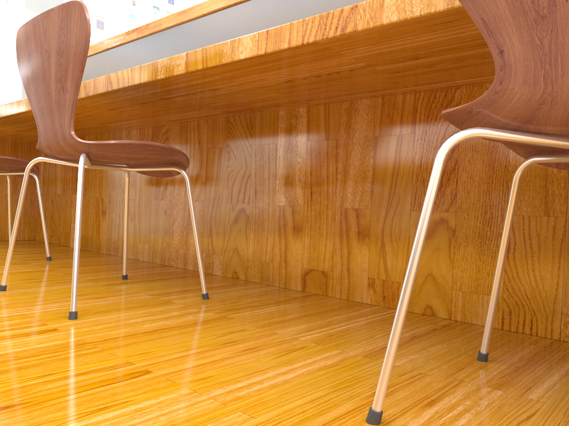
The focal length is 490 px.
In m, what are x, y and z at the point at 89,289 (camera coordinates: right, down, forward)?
(-0.55, 0.22, 1.38)

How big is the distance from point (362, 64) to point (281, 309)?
1.99 ft

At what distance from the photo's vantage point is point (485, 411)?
0.65m

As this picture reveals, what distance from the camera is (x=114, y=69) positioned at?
7.63 feet

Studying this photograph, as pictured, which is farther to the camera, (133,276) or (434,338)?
(133,276)

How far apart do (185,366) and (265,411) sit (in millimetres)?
203

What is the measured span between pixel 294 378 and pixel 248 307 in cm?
51

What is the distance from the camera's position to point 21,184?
2726 millimetres

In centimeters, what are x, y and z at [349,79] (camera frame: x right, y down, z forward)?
(15, -31, 115)

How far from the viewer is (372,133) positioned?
1.33 m

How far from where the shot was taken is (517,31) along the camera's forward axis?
522mm

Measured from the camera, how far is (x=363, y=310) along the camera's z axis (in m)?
1.24

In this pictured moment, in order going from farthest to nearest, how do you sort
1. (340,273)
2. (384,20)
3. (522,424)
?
(340,273)
(384,20)
(522,424)

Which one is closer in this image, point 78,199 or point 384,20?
point 384,20

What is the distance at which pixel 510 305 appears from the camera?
3.57 ft

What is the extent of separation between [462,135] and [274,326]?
0.62 meters

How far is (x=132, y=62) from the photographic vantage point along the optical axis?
222cm

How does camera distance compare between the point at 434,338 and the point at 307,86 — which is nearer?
the point at 434,338

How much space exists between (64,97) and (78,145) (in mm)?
114

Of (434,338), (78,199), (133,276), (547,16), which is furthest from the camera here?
(133,276)

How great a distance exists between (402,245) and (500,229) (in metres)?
0.25

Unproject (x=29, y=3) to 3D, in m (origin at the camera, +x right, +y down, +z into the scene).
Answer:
(-3.80, -3.13, 7.34)

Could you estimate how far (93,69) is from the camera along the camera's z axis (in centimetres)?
247
